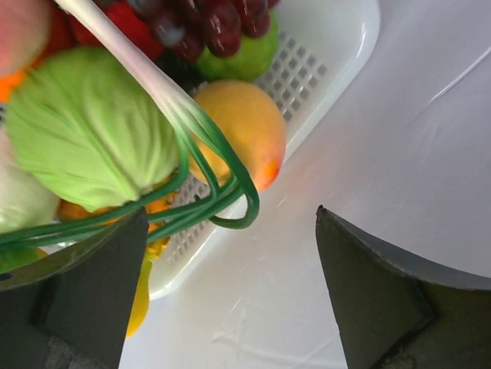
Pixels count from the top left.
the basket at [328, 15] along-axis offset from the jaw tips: 0.135 m.
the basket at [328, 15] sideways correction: Right: 0.065 m.
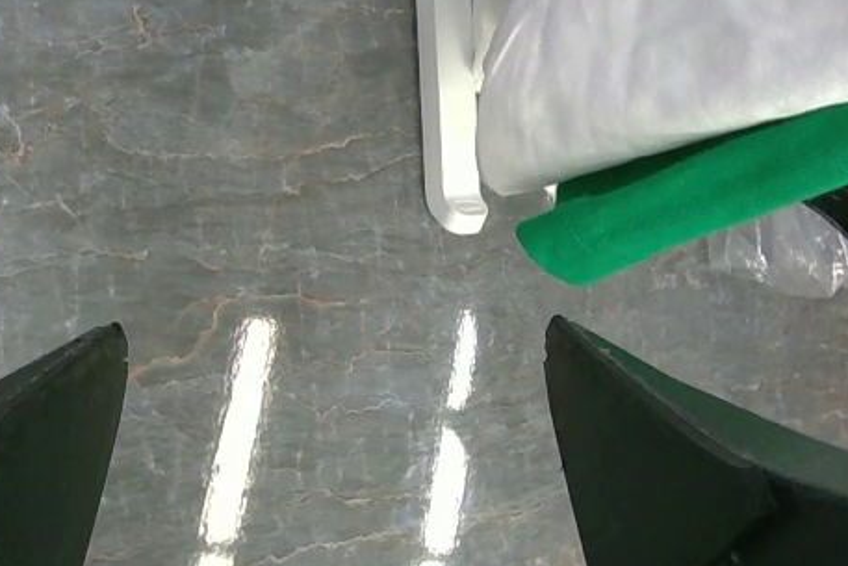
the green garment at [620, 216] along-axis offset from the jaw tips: 0.047 m.
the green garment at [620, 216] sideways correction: Right: 0.075 m.
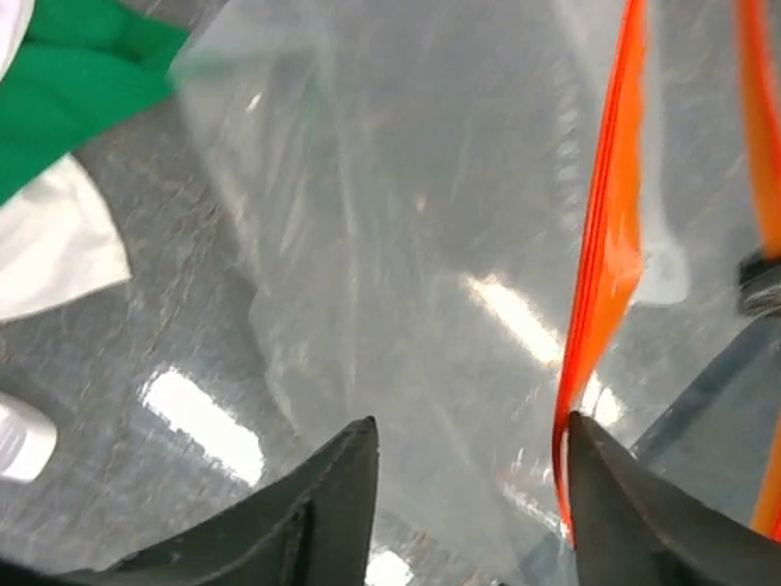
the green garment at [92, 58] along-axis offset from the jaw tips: 0.203 m.
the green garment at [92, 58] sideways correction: Left: 0.168 m.
